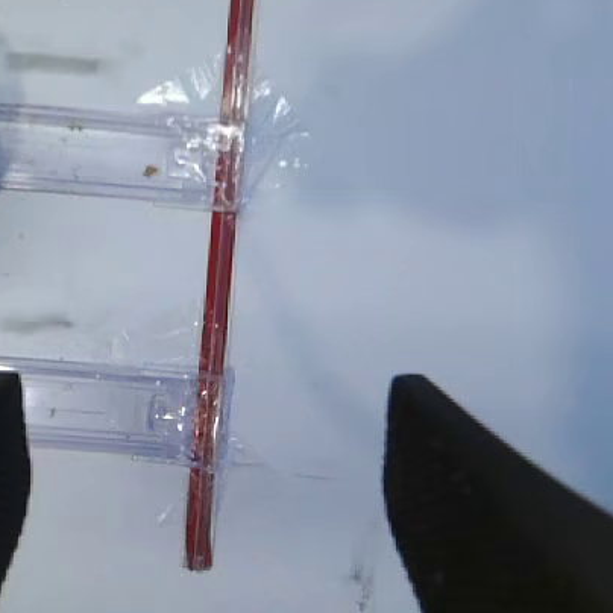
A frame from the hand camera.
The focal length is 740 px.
Query: distance from camera to the red strip? Report lengths in centimeters.
Result: 31.1
Query: vertical distance from gripper axis to the red strip (end-effector frame)? Report lengths in centimeters. Count down as positive.
Result: -0.9
Query: Would the gripper have to move left or right to meet the red strip?
Result: right
